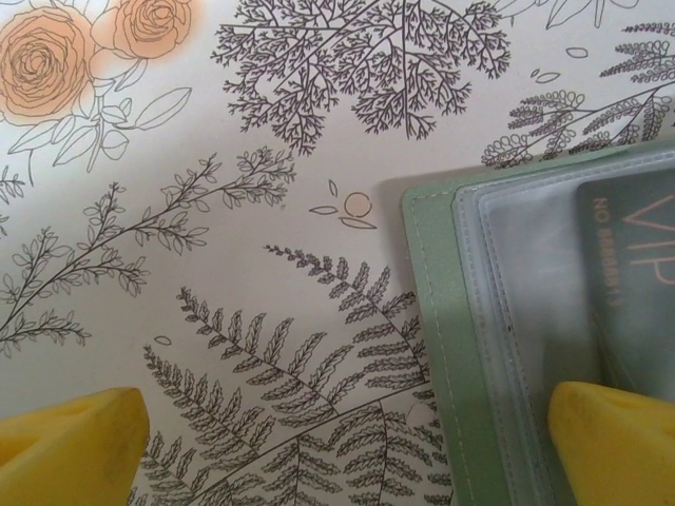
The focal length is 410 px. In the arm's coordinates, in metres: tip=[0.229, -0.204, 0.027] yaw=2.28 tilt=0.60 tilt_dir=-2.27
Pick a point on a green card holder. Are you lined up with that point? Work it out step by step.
Green card holder: pixel (500, 458)
Going straight down, the gripper lands at: (355, 390)
Offset right in the picture ≈ 0.035 m
Offset up in the picture ≈ -0.014 m
Picture right, in the arm's axes = (cos(yaw), sin(yaw)) = (cos(2.28), sin(2.28)) = (-0.651, 0.759)
Picture up, in the arm's axes = (-sin(yaw), cos(yaw)) = (-0.759, -0.651)
Move = offset right · picture right + offset up · picture up = 0.035 · (-0.651, 0.759) + (-0.014) · (-0.759, -0.651) = (-0.012, 0.036) m
Target = tip + move = (0.229, -0.204) + (-0.012, 0.036) = (0.217, -0.168) m
Length of the move = √((-0.012)² + 0.036²) = 0.038 m
Lined up (within 0.02 m)? 0.038 ≥ 0.02, so no
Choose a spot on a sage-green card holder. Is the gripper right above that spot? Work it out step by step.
Sage-green card holder: pixel (496, 248)
Going straight down, the gripper lands at: (355, 390)
Offset right in the picture ≈ 0.036 m
Offset up in the picture ≈ 0.035 m
Picture right, in the arm's axes = (cos(yaw), sin(yaw)) = (cos(2.28), sin(2.28)) = (-0.651, 0.759)
Picture up, in the arm's axes = (-sin(yaw), cos(yaw)) = (-0.759, -0.651)
Move = offset right · picture right + offset up · picture up = 0.036 · (-0.651, 0.759) + 0.035 · (-0.759, -0.651) = (-0.050, 0.005) m
Target = tip + move = (0.229, -0.204) + (-0.050, 0.005) = (0.179, -0.199) m
Length of the move = √((-0.050)² + 0.005²) = 0.050 m
Lined up (within 0.02 m)? 0.050 ≥ 0.02, so no
